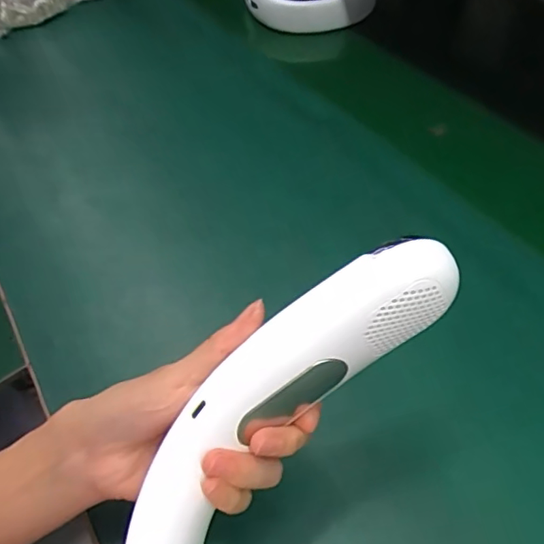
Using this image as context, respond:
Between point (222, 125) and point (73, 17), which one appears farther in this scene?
point (73, 17)

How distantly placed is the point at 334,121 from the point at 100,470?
422 mm

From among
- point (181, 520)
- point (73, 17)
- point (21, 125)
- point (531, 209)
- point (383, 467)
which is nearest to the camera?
point (181, 520)

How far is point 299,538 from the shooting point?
306 millimetres

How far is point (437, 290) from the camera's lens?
0.764ft

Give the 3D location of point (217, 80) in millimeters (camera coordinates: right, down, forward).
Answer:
(-62, -221, 591)

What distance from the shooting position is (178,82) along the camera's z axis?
0.603m

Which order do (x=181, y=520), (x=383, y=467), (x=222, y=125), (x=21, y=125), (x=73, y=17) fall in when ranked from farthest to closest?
(x=73, y=17)
(x=21, y=125)
(x=222, y=125)
(x=383, y=467)
(x=181, y=520)

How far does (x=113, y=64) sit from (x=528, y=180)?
504 millimetres

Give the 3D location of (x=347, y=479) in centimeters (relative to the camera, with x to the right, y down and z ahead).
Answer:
(4.6, 12.7, 32.4)

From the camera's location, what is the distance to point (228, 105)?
0.566m

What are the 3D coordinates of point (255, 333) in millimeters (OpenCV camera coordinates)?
(-8, 28, 243)

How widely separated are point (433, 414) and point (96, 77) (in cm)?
55.0

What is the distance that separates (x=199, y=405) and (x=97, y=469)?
0.067m

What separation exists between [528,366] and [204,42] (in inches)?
20.84

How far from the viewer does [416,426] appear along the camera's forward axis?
0.338 meters

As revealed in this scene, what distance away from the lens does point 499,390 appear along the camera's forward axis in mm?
355

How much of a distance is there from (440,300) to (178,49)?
542mm

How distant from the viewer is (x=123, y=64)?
63.9cm

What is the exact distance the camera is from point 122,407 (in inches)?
9.76

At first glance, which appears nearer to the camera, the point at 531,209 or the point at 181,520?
the point at 181,520

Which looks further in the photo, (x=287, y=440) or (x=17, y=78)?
(x=17, y=78)

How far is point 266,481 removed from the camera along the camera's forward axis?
0.250 m
